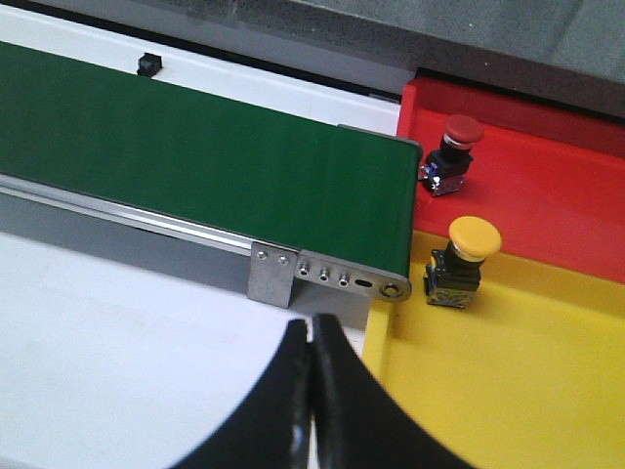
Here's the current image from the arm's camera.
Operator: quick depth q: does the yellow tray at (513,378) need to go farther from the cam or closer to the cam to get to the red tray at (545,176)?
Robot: Farther.
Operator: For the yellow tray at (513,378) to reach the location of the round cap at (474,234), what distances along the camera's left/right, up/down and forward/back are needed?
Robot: 3.2cm left, 10.7cm up and 1.1cm back.
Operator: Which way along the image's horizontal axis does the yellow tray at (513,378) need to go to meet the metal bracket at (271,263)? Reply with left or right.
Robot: Left.
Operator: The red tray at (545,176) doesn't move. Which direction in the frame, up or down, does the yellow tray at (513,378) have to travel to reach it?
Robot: Up.
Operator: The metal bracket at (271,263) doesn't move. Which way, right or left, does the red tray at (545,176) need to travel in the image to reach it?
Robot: Left.
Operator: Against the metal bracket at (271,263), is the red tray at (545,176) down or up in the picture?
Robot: Up.
